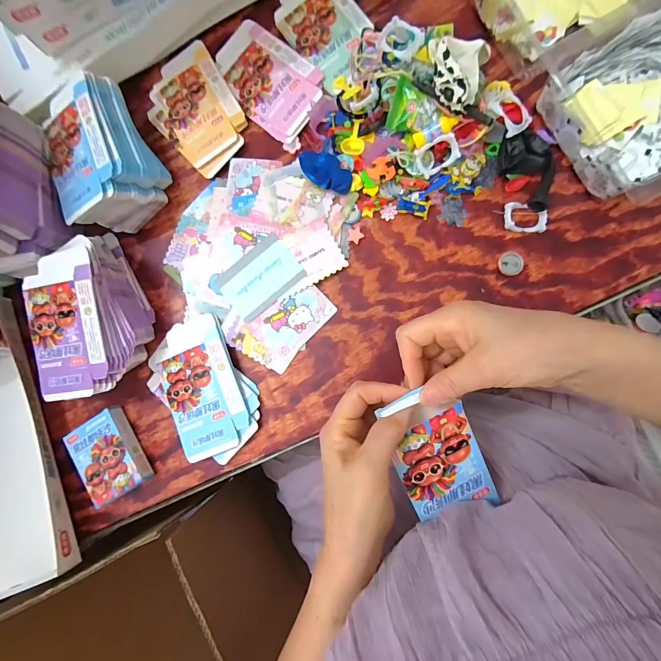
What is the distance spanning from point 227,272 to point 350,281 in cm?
14.0

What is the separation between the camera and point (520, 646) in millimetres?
161

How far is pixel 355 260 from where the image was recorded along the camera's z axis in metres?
0.373

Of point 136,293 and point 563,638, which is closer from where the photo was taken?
point 563,638

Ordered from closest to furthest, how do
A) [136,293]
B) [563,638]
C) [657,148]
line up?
[563,638] → [657,148] → [136,293]

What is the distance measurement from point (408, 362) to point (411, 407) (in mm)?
34

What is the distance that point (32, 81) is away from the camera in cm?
38.9

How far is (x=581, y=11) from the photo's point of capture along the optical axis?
0.346 meters

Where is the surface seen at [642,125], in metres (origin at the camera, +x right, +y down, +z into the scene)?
(0.280, -0.184, 0.300)

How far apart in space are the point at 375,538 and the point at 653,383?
20.7 centimetres

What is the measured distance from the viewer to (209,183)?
404 mm

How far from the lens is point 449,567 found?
192 mm

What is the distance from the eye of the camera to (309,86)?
1.268ft

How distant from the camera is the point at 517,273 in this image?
34.7 centimetres

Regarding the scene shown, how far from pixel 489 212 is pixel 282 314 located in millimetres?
248

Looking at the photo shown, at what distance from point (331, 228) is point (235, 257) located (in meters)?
0.112

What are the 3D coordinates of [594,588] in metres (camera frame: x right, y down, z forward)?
(0.131, 0.128, 0.165)

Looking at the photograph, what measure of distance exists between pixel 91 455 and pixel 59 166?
1.065 feet

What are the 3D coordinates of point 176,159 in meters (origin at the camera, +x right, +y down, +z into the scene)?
(-0.190, -0.212, 0.413)

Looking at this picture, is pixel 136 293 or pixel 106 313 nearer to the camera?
pixel 106 313

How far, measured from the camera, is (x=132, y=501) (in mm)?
386

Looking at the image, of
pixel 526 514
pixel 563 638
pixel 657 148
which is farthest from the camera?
pixel 657 148
